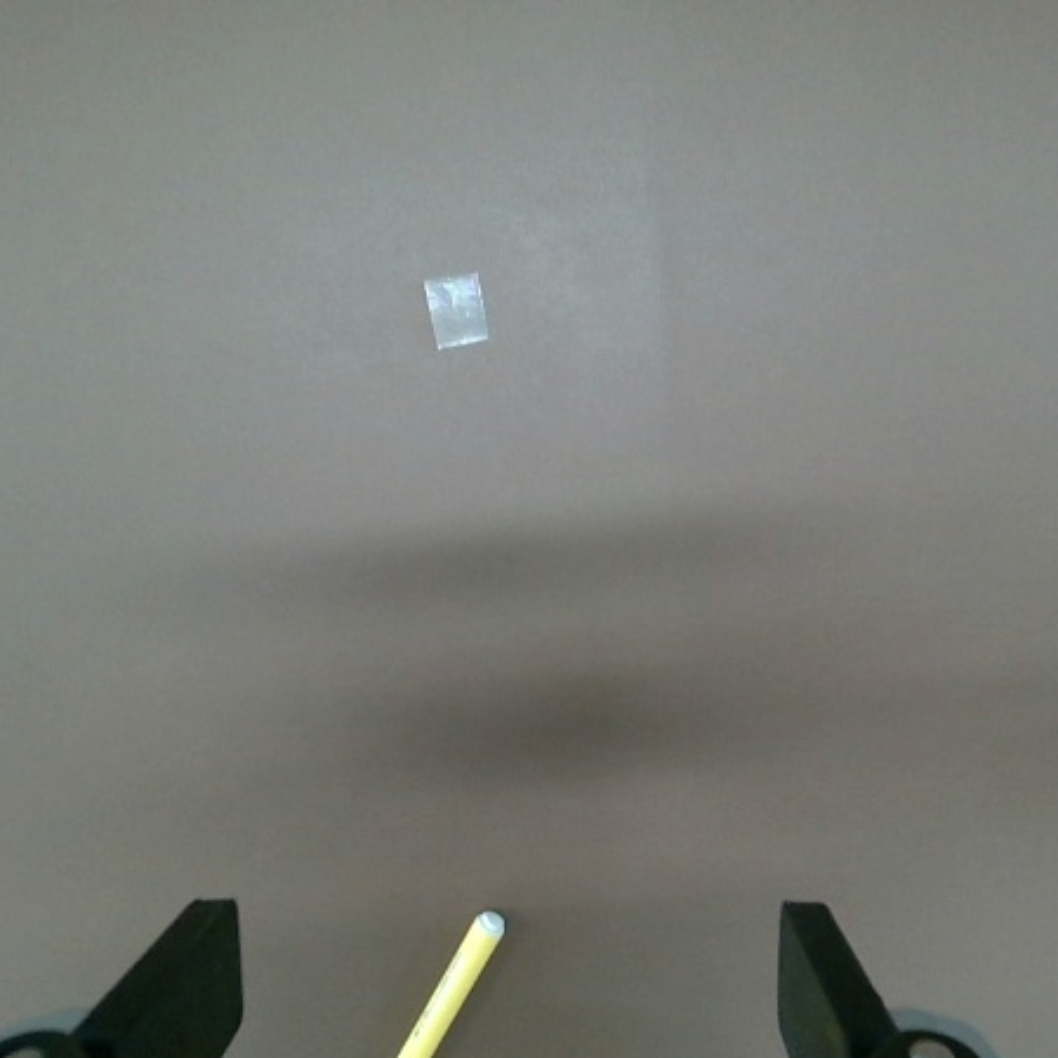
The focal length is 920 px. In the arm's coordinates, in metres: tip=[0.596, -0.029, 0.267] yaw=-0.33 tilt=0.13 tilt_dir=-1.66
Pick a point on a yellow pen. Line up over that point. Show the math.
Yellow pen: pixel (484, 931)
Going straight down, the gripper lands at: (527, 583)
Offset right in the picture ≈ -0.026 m
Offset up in the picture ≈ -0.175 m
Picture right, in the arm's axes = (cos(yaw), sin(yaw)) = (cos(-0.33), sin(-0.33)) = (0.946, -0.324)
Picture up, in the arm's axes = (-sin(yaw), cos(yaw)) = (0.324, 0.946)
Move = offset right · picture right + offset up · picture up = -0.026 · (0.946, -0.324) + (-0.175) · (0.324, 0.946) = (-0.081, -0.157) m
Goal = tip + move = (0.596, -0.029) + (-0.081, -0.157) = (0.515, -0.186) m
Distance to move = √((-0.081)² + (-0.157)²) = 0.177 m
Lined up already (within 0.02 m)? 0.177 ≥ 0.02, so no
